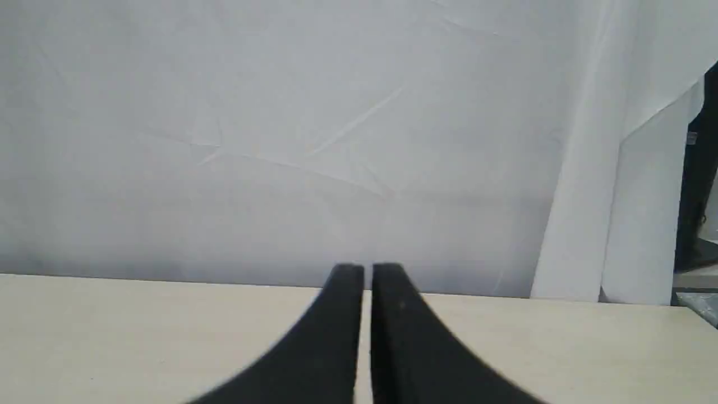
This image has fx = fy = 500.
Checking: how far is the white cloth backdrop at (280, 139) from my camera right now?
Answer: Approximately 63.8cm.
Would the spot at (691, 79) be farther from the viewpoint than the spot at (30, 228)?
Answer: No.
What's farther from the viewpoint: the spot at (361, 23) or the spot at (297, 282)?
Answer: The spot at (297, 282).
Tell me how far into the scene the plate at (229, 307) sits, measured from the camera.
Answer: Can't see any plate.
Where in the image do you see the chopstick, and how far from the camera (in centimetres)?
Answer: No chopstick in view.
